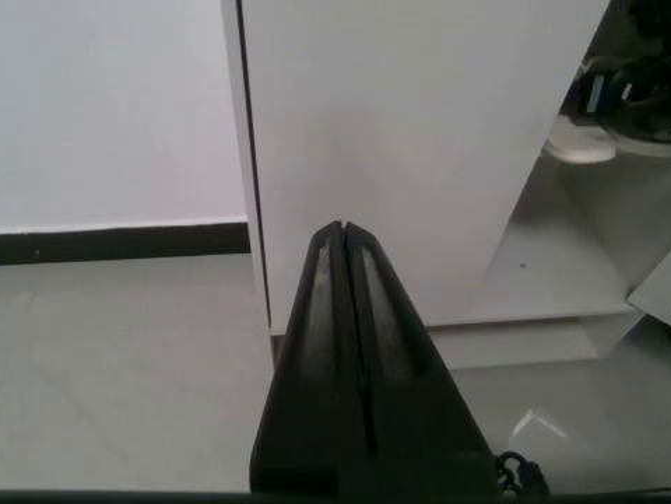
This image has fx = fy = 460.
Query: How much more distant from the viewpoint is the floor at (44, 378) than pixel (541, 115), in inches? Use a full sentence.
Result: The difference in camera distance, the floor at (44, 378) minus pixel (541, 115), is 9.2 inches.
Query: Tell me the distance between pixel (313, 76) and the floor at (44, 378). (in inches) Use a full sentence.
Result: The floor at (44, 378) lies at a distance from pixel (313, 76) of about 21.0 inches.
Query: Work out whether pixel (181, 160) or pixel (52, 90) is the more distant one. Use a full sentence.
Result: Of pixel (181, 160) and pixel (52, 90), the one with the larger depth is pixel (181, 160).
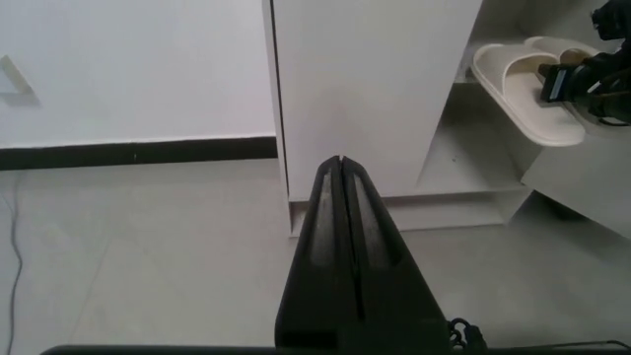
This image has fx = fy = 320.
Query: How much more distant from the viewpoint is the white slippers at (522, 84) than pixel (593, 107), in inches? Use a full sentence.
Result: The difference in camera distance, the white slippers at (522, 84) minus pixel (593, 107), is 2.6 inches.
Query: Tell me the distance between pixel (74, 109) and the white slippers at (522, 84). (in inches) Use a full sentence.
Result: The white slippers at (522, 84) lies at a distance from pixel (74, 109) of about 30.8 inches.
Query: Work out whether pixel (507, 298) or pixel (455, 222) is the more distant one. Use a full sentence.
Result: Of pixel (507, 298) and pixel (455, 222), the one with the larger depth is pixel (455, 222).
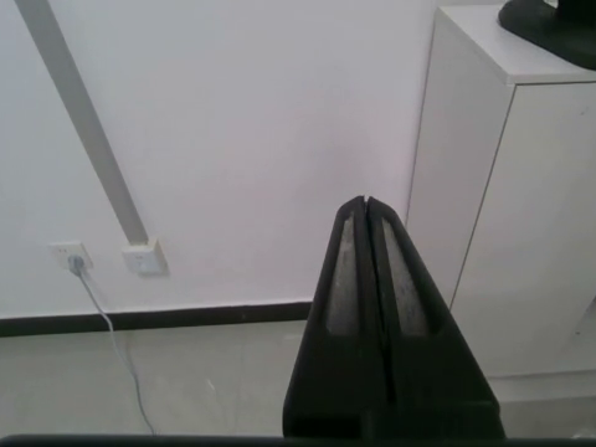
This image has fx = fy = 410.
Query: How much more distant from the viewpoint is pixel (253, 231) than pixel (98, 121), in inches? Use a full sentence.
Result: The difference in camera distance, pixel (253, 231) minus pixel (98, 121), is 5.7 inches.
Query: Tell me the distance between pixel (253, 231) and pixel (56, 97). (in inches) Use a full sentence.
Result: Pixel (56, 97) lies at a distance from pixel (253, 231) of about 14.5 inches.
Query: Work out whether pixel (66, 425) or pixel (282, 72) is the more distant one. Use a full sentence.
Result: Of pixel (66, 425) and pixel (282, 72), the one with the larger depth is pixel (66, 425).
